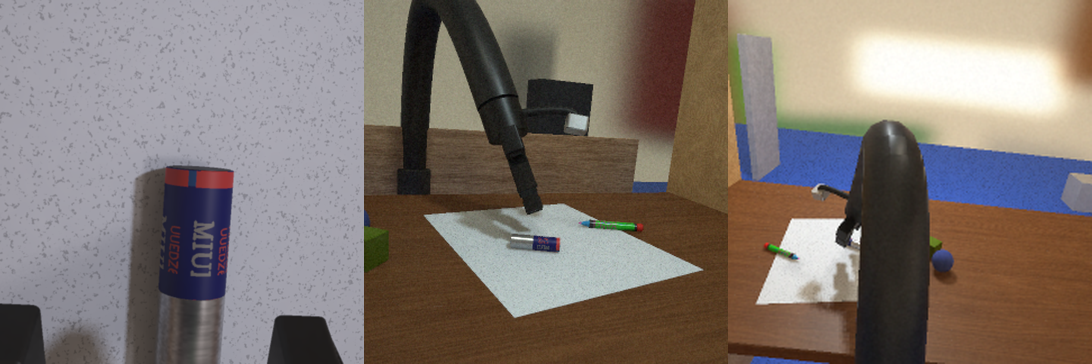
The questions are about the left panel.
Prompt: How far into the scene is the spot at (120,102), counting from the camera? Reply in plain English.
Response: Depth: 6.6 inches.

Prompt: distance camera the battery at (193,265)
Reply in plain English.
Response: Around 6.3 inches.

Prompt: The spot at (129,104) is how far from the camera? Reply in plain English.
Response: That's 6.7 inches.

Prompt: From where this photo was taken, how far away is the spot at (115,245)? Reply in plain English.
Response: Close to 6.8 inches.

